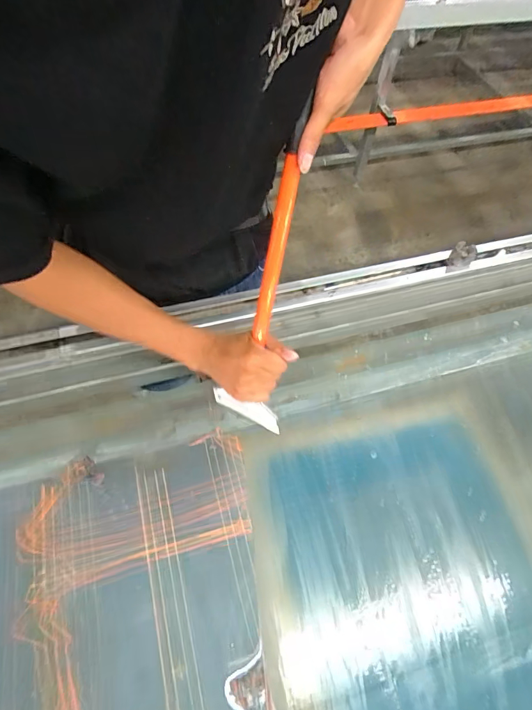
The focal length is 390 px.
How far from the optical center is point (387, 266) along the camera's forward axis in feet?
2.30

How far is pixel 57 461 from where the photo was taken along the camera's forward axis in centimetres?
50.2

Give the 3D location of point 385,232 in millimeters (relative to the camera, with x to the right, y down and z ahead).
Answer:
(553, -568, 1822)

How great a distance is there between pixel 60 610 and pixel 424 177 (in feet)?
7.50

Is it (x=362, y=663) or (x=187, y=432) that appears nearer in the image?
(x=362, y=663)

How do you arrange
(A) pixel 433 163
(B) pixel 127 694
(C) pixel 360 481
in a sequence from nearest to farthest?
1. (B) pixel 127 694
2. (C) pixel 360 481
3. (A) pixel 433 163

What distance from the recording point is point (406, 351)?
62.0 cm

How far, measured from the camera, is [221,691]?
400 mm

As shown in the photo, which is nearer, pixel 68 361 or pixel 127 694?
pixel 127 694

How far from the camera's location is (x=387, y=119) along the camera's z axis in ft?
5.35

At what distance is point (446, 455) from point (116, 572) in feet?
1.45

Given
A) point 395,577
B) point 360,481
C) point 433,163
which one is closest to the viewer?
point 395,577

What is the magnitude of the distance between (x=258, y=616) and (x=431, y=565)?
0.698 feet

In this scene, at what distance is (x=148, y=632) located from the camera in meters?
0.42

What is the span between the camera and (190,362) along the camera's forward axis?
520mm

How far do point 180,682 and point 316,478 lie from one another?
0.26m

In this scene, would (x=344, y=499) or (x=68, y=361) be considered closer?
(x=344, y=499)

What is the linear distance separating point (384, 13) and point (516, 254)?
0.52m

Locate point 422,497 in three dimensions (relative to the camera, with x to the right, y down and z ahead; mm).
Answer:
(204, 185, 510)

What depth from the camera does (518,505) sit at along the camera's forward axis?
0.51 m

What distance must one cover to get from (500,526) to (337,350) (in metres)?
0.31

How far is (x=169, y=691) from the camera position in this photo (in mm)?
399

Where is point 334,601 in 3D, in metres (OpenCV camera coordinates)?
(0.078, 0.281, 0.448)
